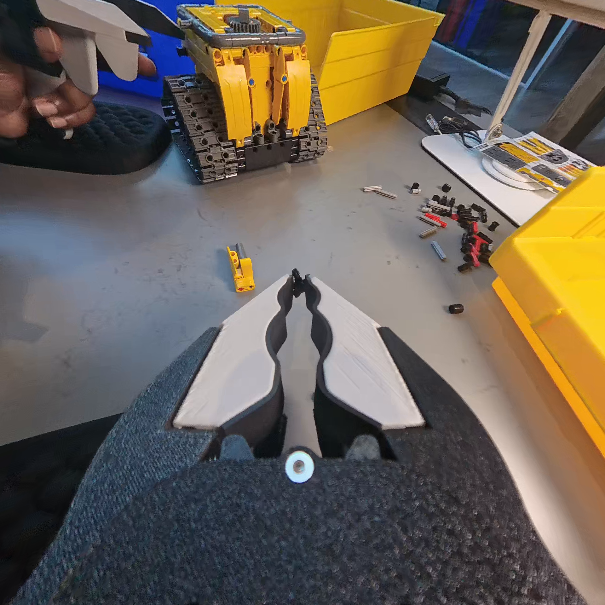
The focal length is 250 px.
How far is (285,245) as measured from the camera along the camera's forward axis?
0.780 ft

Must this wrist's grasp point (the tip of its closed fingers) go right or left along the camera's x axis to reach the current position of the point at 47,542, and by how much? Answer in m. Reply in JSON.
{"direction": "left", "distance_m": 0.105}

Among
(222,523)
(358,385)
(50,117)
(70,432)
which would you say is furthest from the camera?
(50,117)

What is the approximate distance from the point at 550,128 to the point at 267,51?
2589 mm

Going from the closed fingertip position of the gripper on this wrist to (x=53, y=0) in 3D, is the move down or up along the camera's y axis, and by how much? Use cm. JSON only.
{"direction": "up", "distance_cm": 18.1}

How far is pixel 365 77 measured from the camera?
36.2cm

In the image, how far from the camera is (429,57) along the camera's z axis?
3225 mm

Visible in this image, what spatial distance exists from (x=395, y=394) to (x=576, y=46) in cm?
491.6

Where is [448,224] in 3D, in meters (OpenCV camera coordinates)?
(0.160, -0.085, 0.277)

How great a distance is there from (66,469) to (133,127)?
0.338m

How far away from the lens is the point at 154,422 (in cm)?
6.4

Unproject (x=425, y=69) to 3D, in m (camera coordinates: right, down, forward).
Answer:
(0.235, -0.446, 0.486)

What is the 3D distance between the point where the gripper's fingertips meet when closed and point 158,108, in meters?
0.393

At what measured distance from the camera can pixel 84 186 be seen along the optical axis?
257mm

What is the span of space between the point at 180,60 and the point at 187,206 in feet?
0.836

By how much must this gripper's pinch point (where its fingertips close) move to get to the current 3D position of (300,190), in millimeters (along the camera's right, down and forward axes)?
(-2, -113, 134)

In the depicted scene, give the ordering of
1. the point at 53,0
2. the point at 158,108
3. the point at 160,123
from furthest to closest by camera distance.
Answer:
the point at 158,108 → the point at 160,123 → the point at 53,0

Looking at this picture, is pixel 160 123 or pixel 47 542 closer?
pixel 47 542

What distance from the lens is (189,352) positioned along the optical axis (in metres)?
0.084

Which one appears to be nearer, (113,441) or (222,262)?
(113,441)

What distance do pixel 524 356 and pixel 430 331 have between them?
0.238 ft

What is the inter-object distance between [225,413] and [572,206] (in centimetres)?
24.7

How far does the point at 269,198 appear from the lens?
274 millimetres

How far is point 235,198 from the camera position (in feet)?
0.883

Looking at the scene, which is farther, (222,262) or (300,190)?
(300,190)

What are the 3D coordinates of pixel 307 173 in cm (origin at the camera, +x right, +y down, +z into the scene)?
(0.6, -15.6, 30.7)

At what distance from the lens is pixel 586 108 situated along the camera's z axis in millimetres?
1601
